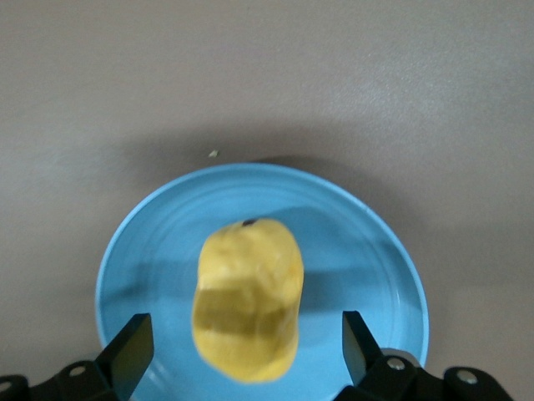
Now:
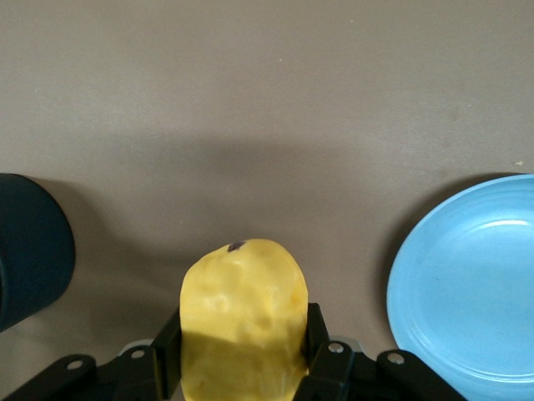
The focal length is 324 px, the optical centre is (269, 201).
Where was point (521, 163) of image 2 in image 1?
[214, 153]
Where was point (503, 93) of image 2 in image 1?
[161, 72]
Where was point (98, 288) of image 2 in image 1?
out of view
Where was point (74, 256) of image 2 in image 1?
out of view
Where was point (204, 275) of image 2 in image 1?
moved
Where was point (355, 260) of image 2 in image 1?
[89, 311]
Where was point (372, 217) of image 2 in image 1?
[85, 258]
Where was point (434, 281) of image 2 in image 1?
[168, 318]
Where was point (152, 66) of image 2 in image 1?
out of view
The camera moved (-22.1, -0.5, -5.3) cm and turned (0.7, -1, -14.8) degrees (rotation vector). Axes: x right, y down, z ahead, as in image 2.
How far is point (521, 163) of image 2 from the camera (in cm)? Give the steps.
Match in image 1: (214, 153)
Lens distortion: small
Without the rotation = (214, 153) rotated by (-0.7, 1, 14.8) degrees = (233, 145)
Disparity in x = 233 - 521 = -288 px
Pixels from centre = 233 - 269 = -36 px
Depth = (focal length * move right - pixels from centre * move ahead) / disparity = (324 * (-22.1) - (-36) * (-5.3)) / (-288) = (-7160.4 - 190.8) / (-288) = -7351.2 / (-288) = 25.5 cm
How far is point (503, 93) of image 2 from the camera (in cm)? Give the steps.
Match in image 1: (161, 72)
Lens distortion: small
Without the rotation = (161, 72) rotated by (-0.7, 1, 14.8) degrees = (203, 55)
Disparity in x = 203 - 503 = -300 px
Pixels from centre = 203 - 269 = -66 px
Depth = (focal length * move right - pixels from centre * move ahead) / disparity = (324 * (-22.1) - (-66) * (-5.3)) / (-300) = (-7160.4 - 349.8) / (-300) = -7510.2 / (-300) = 25.0 cm
